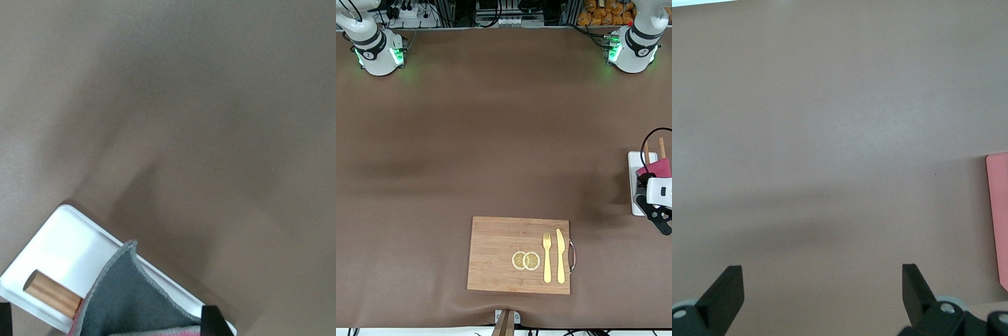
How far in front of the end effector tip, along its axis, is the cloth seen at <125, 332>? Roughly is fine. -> approximately 0.04 m
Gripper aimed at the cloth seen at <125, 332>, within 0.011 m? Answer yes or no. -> no
